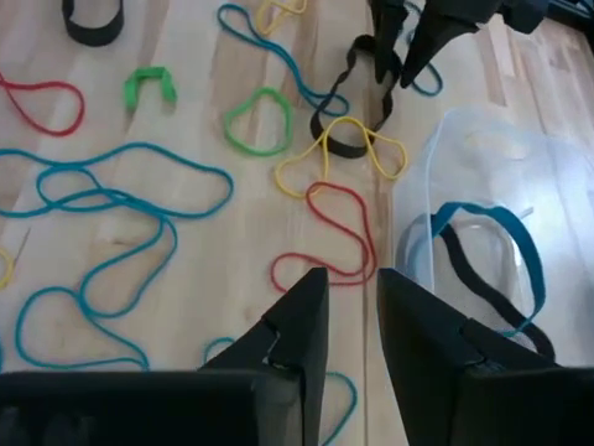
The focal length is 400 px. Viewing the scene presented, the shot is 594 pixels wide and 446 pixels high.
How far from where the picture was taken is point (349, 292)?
28.0 centimetres

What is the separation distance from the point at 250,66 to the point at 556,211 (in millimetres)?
318

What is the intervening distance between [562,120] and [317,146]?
12.56 inches

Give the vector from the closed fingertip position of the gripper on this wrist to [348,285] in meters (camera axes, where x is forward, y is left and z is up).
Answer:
(0.173, -0.019, -0.026)

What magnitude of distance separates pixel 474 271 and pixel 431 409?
24.9cm

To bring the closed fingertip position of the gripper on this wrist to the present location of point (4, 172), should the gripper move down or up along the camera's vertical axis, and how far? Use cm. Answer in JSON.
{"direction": "up", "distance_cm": 4.8}

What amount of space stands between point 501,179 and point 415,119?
3.99 inches

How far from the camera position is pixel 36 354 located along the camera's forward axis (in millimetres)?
216

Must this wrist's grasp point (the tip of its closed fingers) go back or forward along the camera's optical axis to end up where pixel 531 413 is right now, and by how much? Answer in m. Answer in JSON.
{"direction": "back", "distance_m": 0.064}

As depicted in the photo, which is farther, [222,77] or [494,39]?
[494,39]

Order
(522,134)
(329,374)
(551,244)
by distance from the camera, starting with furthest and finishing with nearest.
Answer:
(522,134)
(551,244)
(329,374)

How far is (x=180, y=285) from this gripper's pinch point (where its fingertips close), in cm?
16.8

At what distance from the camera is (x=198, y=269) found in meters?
0.257

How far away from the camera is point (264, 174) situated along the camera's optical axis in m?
0.299

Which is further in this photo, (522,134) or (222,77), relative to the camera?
(522,134)

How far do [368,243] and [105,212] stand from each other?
0.178 m

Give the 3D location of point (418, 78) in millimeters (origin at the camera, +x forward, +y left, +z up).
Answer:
(398, -123, 145)

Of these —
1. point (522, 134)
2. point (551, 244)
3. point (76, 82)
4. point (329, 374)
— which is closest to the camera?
point (329, 374)

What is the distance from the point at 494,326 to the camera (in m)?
0.297

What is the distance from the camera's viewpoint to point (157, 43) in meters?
0.321

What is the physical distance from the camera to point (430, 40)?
0.328 metres

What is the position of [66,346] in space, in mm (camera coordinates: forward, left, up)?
(221, 122, -65)

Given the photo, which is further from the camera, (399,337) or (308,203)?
(308,203)

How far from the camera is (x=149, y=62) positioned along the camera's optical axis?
1.022ft

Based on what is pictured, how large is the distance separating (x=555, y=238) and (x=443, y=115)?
0.157 meters

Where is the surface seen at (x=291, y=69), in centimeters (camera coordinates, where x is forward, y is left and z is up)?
(35.1, 0.4, 13.3)

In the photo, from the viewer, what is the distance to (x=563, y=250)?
1.174 ft
